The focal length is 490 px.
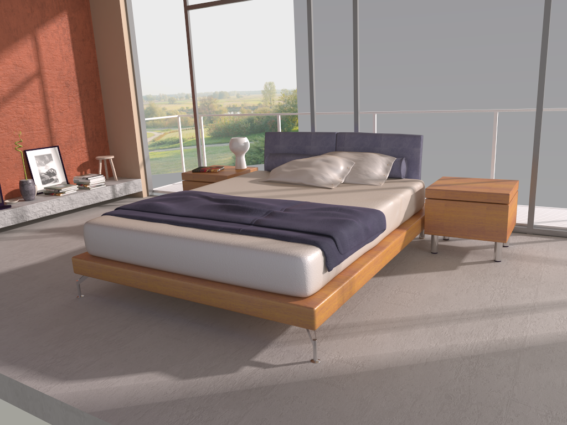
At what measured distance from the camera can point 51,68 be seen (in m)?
6.20

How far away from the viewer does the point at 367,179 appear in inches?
166

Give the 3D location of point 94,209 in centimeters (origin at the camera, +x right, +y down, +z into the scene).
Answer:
(-244, -4, 635)

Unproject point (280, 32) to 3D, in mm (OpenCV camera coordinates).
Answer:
(-149, -8803, 23982)

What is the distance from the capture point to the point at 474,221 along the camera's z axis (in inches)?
151

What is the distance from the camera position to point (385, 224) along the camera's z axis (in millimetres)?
3343

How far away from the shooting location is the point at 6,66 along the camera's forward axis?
5.72m

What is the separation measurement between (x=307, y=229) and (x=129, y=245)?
120 cm

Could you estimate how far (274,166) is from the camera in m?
5.00

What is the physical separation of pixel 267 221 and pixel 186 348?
35.2 inches

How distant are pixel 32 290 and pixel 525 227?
423 cm

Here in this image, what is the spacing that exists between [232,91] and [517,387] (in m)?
22.8

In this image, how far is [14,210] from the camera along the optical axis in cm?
536

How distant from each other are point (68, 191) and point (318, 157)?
332cm

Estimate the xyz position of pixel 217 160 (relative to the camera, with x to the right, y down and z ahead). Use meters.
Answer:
(-3.25, -2.59, 24.34)

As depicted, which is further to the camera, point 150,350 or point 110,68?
point 110,68

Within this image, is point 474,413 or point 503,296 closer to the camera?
point 474,413

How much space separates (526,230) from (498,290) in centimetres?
144

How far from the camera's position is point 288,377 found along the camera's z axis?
2458 millimetres

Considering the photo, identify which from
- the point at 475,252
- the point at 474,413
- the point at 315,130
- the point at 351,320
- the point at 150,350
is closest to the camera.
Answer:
the point at 474,413

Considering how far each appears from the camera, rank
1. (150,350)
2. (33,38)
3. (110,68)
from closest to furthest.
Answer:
(150,350) < (33,38) < (110,68)

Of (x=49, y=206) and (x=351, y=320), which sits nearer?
(x=351, y=320)

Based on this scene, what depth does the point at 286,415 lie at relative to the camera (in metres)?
2.18
